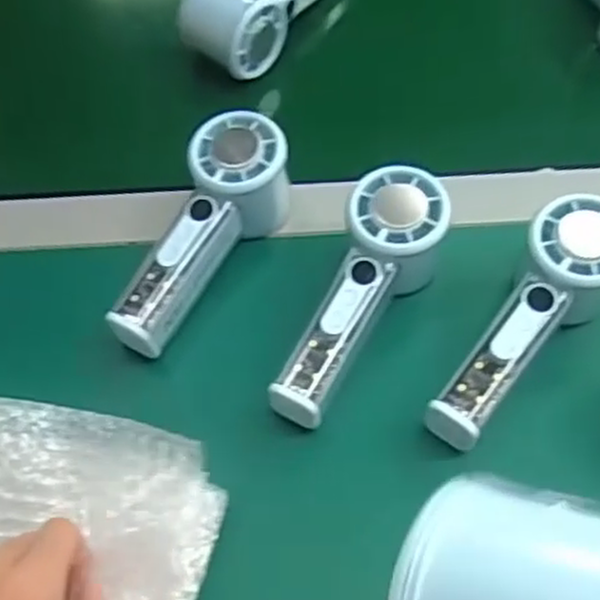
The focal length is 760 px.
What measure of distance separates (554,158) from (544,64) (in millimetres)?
72

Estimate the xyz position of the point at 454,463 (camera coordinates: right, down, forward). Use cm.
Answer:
(8.6, 9.2, 42.3)

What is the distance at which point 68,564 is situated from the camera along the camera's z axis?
1.055ft

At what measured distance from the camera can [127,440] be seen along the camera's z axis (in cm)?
36.4

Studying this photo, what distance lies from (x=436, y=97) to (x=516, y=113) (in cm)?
6.3

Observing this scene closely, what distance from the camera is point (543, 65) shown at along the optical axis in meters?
0.609

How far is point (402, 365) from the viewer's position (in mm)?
444

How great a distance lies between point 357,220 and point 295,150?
0.191 meters

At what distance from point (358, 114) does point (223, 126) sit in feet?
0.616

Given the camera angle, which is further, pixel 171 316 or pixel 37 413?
pixel 171 316

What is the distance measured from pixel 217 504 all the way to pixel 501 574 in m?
0.252

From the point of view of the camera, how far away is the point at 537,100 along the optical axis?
0.609m

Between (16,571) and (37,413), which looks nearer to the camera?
(16,571)

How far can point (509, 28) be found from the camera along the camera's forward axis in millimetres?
617

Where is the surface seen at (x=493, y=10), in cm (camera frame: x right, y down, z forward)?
(15.2, -22.6, 62.2)

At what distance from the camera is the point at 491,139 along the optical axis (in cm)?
61.9

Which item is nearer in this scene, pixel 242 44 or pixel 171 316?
pixel 171 316

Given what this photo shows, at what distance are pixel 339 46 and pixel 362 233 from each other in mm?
252

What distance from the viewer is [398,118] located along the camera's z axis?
626 millimetres

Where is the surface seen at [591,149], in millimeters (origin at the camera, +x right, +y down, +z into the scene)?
(224, -115, 604)

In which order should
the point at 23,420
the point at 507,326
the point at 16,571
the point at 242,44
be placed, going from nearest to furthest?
1. the point at 16,571
2. the point at 23,420
3. the point at 507,326
4. the point at 242,44

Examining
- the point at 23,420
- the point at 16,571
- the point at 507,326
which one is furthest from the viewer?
the point at 507,326

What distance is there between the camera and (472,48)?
24.45 inches
